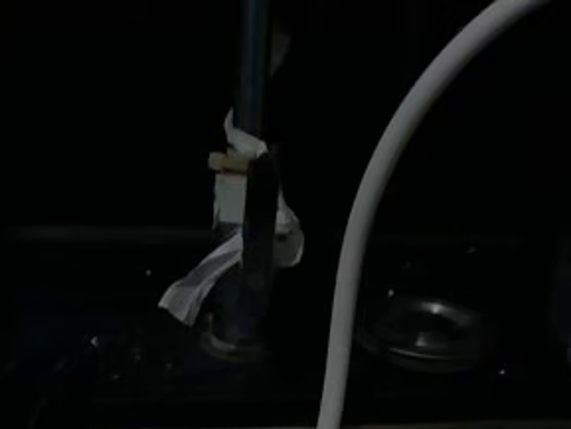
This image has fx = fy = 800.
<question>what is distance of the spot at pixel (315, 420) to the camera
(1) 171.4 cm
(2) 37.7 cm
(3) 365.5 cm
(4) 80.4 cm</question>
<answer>2</answer>
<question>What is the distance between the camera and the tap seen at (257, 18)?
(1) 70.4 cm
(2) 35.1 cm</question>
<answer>2</answer>
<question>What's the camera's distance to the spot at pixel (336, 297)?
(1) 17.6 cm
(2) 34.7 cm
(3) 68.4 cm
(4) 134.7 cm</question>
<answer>2</answer>
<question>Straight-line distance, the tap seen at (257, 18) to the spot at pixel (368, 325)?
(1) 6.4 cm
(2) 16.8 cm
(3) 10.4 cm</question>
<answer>2</answer>
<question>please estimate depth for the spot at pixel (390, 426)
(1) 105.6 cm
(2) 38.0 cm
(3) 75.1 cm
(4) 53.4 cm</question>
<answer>2</answer>
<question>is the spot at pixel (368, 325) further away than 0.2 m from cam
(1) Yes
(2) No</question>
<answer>1</answer>
